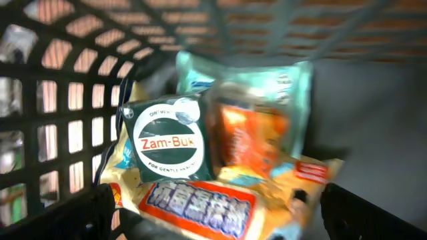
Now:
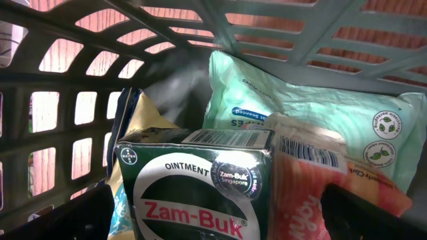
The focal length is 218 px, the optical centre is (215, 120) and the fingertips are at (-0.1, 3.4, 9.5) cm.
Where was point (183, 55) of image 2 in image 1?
[159, 58]
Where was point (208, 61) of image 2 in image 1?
[175, 59]
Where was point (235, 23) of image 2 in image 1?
[183, 31]
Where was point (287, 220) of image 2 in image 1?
[227, 145]
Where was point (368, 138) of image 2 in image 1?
[275, 90]
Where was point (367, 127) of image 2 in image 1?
[273, 83]
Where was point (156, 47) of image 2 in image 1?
[141, 53]
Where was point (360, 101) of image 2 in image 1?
[268, 69]
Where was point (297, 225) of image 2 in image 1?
[233, 148]
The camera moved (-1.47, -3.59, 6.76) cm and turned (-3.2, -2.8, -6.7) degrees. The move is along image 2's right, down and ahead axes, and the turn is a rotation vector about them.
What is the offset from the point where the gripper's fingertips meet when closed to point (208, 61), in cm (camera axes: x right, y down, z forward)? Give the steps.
Match in image 1: (175, 59)
Lens distortion: small, but the shift is too small to rely on once the turn is undone
Depth by eye ~ 14.4 cm
Right of the camera = (x - centre x) * depth / focal length = (208 - 215) * 14.4 / 218 = -0.5 cm
Down from the camera = (y - centre y) * depth / focal length = (61 - 120) * 14.4 / 218 = -3.9 cm
Offset = (right, down, depth) - fingertips = (-0.5, -3.9, 14.4) - (-0.1, 3.4, 9.5) = (-0.4, -7.3, 4.9) cm
Is that point where the fingertips would close? no
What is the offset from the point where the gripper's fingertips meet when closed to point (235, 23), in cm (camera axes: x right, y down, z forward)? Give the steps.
Match in image 1: (183, 31)
Lens distortion: small
With the camera's turn undone = (183, 31) rotated by (3.2, 2.8, 6.7) degrees = (205, 14)
Parallax in x = 205 - 235 = -30 px
Pixels from centre = 205 - 215 = -10 px
Depth = (focal length * move right - pixels from centre * move ahead) / parallax = (218 * (-1.47) - (-10) * 6.76) / (-30) = (-320.46 - (-67.6)) / (-30) = -252.86 / (-30) = 8.4 cm
Right of the camera = (x - centre x) * depth / focal length = (235 - 215) * 8.4 / 218 = 0.8 cm
Down from the camera = (y - centre y) * depth / focal length = (23 - 120) * 8.4 / 218 = -3.7 cm
Offset = (right, down, depth) - fingertips = (0.8, -3.7, 8.4) - (-0.1, 3.4, 9.5) = (0.9, -7.1, -1.1) cm
Is that point where the fingertips would close? no
